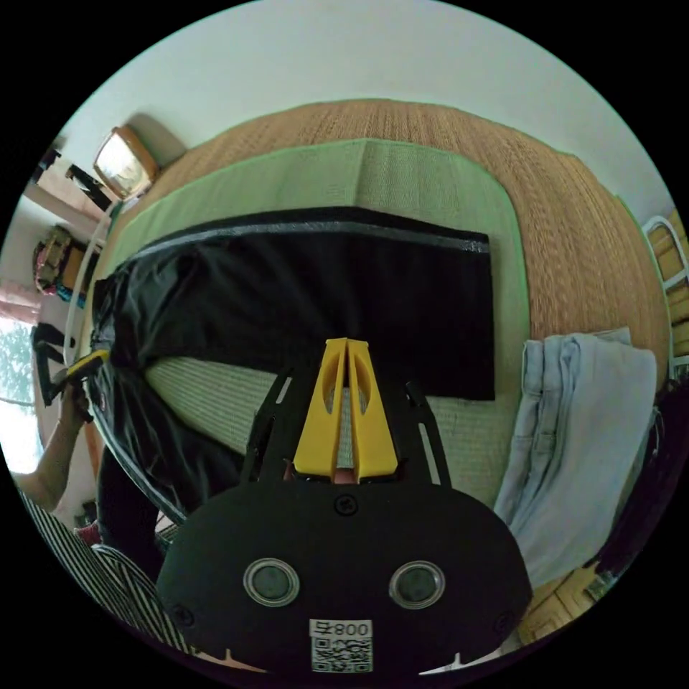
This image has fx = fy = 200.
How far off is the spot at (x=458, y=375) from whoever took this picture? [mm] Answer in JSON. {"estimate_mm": 239}
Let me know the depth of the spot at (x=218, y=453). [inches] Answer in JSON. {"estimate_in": 11.3}
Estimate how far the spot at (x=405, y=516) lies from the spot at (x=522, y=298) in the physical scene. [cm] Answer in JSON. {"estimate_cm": 34.1}
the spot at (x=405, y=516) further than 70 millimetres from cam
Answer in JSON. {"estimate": false}
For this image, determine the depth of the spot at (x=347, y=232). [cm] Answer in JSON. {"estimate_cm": 27.8}
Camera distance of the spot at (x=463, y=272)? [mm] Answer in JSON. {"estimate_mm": 253}
